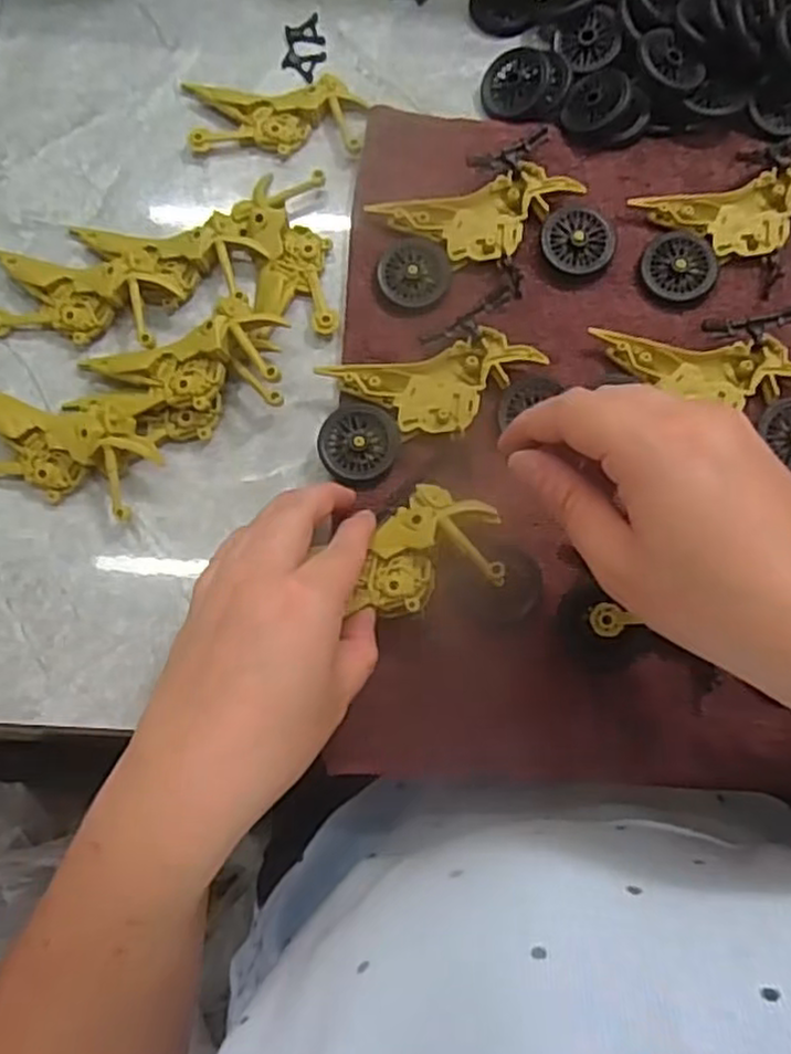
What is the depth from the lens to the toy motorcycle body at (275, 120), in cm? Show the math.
Edges: (189, 148), (359, 140)
Actual size across the view ≈ 9.3 cm
Apparent size = √((359 - 189)² + (148 - 140)²) = 170 px
Focal length ≈ 780 px
Depth = focal length · actual size / apparent size = 780 · 9.3 / 170 = 42.7 cm
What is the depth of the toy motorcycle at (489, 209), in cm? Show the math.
Edges: (377, 283), (587, 190)
Actual size across the view ≈ 11.6 cm
Apparent size = √((587 - 377)² + (283 - 190)²) = 230 px
Depth = focal length · actual size / apparent size = 780 · 11.6 / 230 = 39.3 cm
